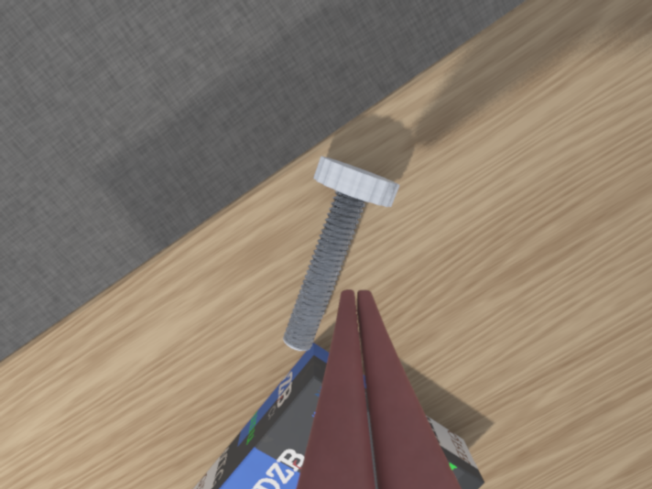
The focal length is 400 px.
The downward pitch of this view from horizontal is 74°.
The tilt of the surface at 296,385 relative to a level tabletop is 90°.
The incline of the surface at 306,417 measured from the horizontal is 0°.
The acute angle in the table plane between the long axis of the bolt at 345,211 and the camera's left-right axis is 71°.
